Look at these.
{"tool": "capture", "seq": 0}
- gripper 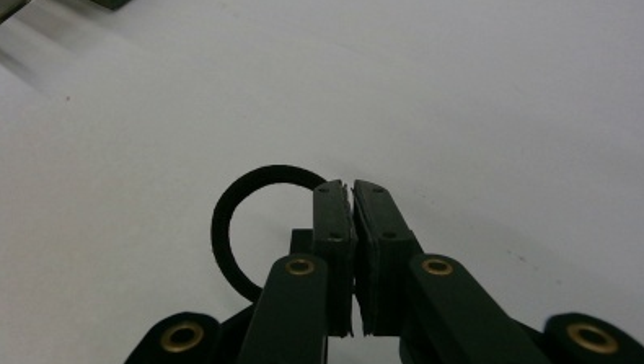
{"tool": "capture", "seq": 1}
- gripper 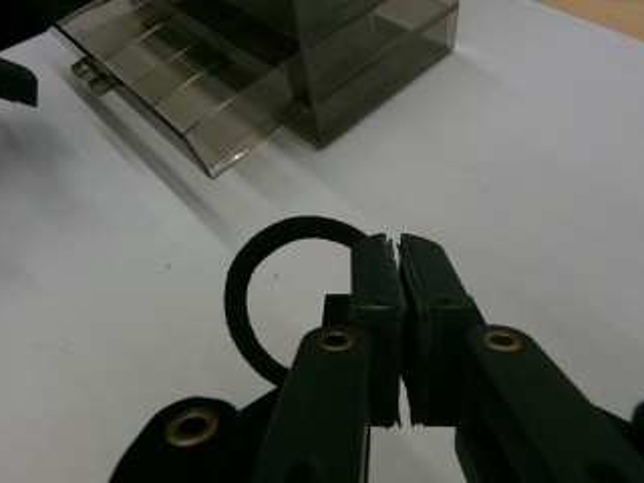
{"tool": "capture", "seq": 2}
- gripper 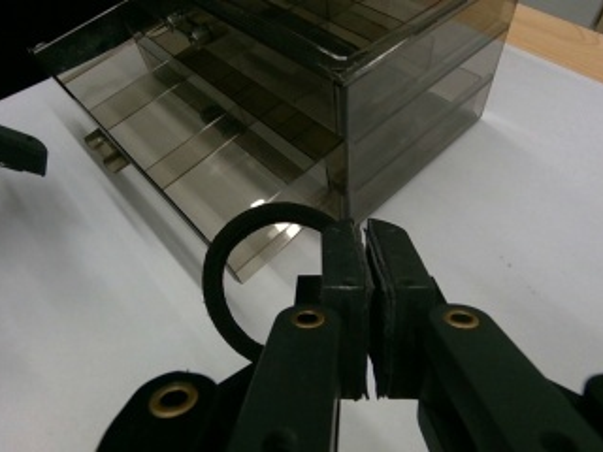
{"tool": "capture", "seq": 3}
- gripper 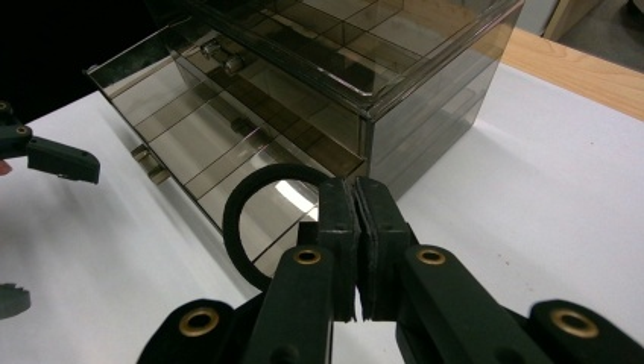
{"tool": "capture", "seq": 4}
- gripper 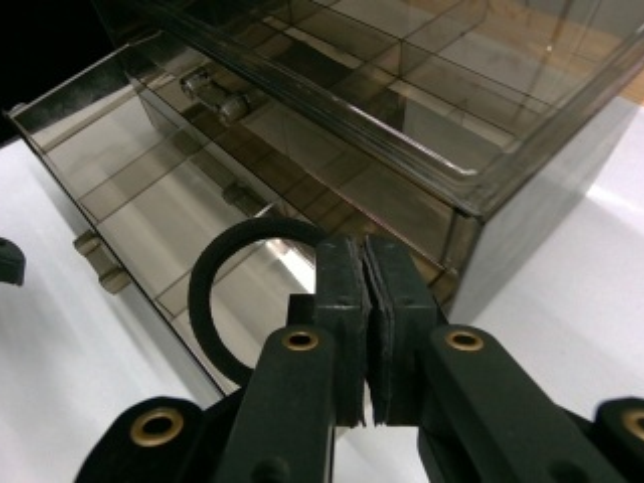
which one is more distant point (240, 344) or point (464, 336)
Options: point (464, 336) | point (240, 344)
point (240, 344)
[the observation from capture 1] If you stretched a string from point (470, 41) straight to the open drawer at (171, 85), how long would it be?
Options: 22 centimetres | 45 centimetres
22 centimetres
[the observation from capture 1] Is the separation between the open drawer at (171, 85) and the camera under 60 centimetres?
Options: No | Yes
Yes
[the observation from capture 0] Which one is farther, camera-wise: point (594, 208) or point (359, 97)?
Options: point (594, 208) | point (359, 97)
point (359, 97)
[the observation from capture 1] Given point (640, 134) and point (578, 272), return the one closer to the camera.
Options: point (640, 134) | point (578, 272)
point (578, 272)
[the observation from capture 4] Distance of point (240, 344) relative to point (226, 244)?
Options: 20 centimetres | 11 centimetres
11 centimetres
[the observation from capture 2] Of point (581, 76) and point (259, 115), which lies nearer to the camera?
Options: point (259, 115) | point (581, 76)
point (259, 115)
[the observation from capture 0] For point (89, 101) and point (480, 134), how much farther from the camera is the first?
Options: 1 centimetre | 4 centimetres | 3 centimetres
4 centimetres
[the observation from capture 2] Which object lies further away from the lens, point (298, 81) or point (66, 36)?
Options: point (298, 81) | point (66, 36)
point (66, 36)
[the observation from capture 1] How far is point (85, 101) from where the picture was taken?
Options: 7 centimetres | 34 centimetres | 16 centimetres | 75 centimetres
34 centimetres
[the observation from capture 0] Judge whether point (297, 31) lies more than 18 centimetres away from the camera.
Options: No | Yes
Yes
